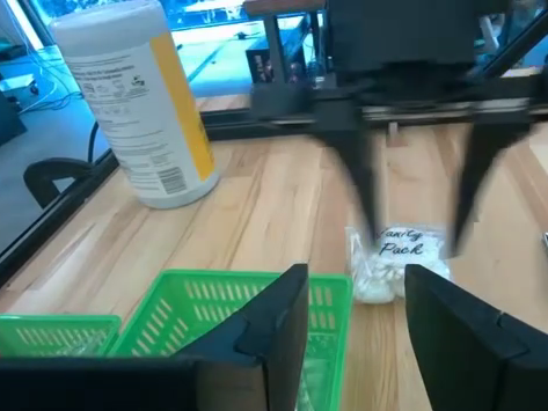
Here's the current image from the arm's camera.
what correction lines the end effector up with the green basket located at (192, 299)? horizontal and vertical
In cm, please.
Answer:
left: 11.9 cm, then down: 11.3 cm
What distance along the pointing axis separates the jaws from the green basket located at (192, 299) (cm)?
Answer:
roughly 16.1 cm
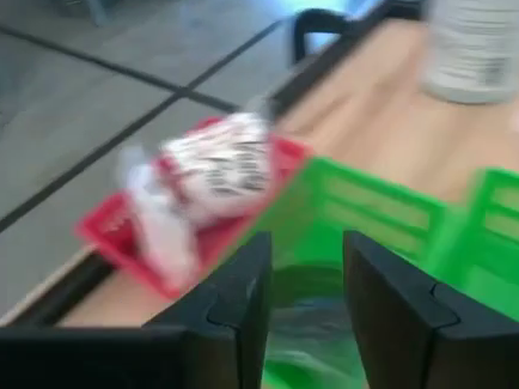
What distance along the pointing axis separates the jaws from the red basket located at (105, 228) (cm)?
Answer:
roughly 16.9 cm
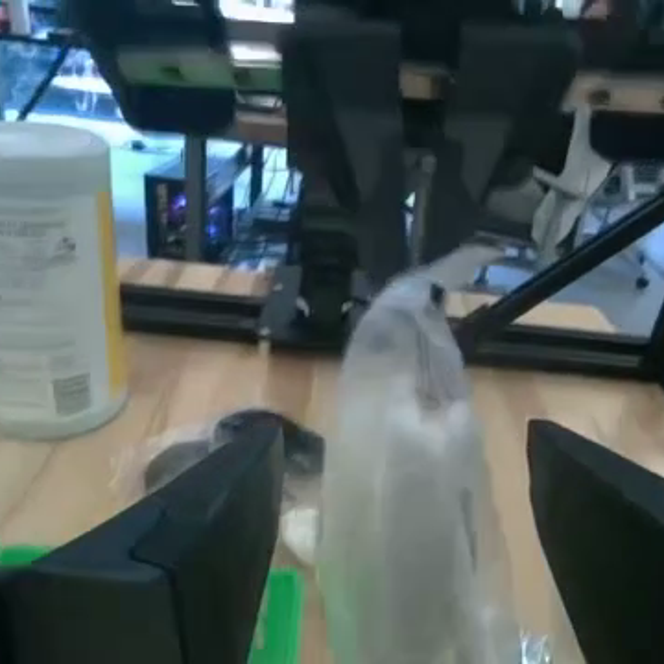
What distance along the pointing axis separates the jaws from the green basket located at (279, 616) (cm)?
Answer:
roughly 13.4 cm
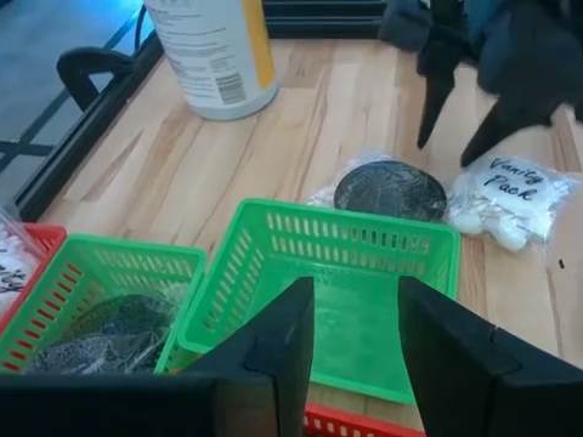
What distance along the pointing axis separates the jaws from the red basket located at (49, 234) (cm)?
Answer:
roughly 16.5 cm
